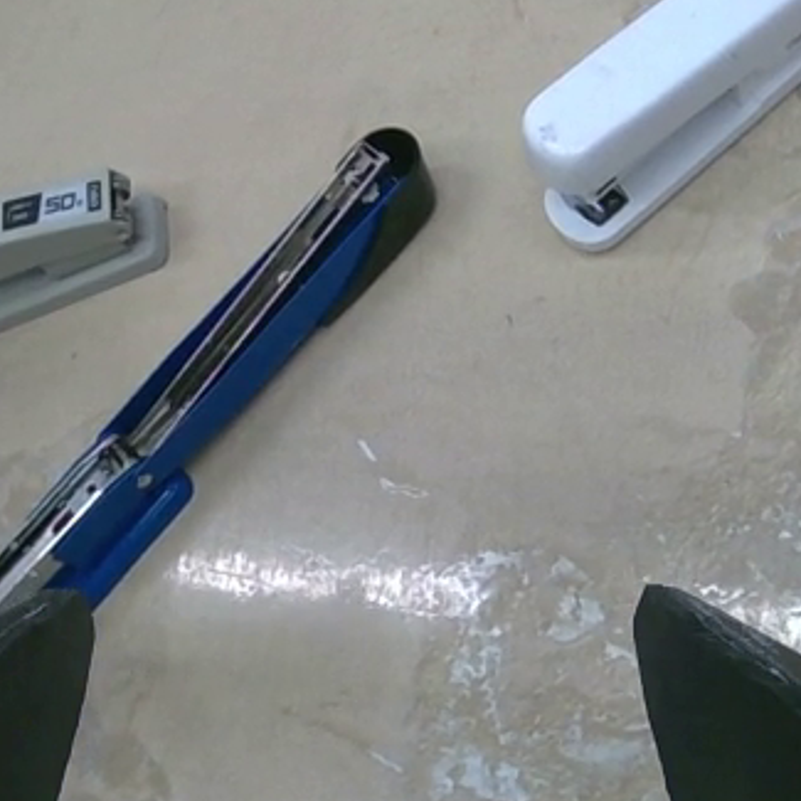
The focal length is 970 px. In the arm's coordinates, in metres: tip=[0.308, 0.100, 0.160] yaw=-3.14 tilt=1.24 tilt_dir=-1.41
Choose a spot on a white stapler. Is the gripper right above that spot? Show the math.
White stapler: pixel (619, 134)
Where the gripper would land: (582, 707)
Error right in the picture ≈ 0.033 m
Error up in the picture ≈ 0.145 m
Picture right, in the arm's axes = (cos(yaw), sin(yaw)) = (cos(-3.14), sin(-3.14)) = (-1.000, -0.002)
Picture up, in the arm's axes = (-sin(yaw), cos(yaw)) = (0.002, -1.000)
Move = error right * picture right + error up * picture up = 0.033 * (-1.000, -0.002) + 0.145 * (0.002, -1.000) = (-0.033, -0.145) m
Target = tip + move = (0.308, 0.100) + (-0.033, -0.145) = (0.275, -0.045) m
Distance to move = sqrt((-0.033)^2 + (-0.145)^2) = 0.149 m
Lined up (within 0.02 m)? 0.149 >= 0.02, so no
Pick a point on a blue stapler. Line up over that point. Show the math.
Blue stapler: pixel (114, 501)
Where the gripper would land: (582, 707)
Error right in the picture ≈ -0.148 m
Error up in the picture ≈ 0.072 m
Picture right, in the arm's axes = (cos(yaw), sin(yaw)) = (cos(-3.14), sin(-3.14)) = (-1.000, -0.002)
Picture up, in the arm's axes = (-sin(yaw), cos(yaw)) = (0.002, -1.000)
Move = error right * picture right + error up * picture up = -0.148 * (-1.000, -0.002) + 0.072 * (0.002, -1.000) = (0.148, -0.072) m
Target = tip + move = (0.308, 0.100) + (0.148, -0.072) = (0.456, 0.028) m
Distance to move = sqrt(0.148^2 + (-0.072)^2) = 0.165 m
Lined up already (within 0.02 m)? 0.165 >= 0.02, so no
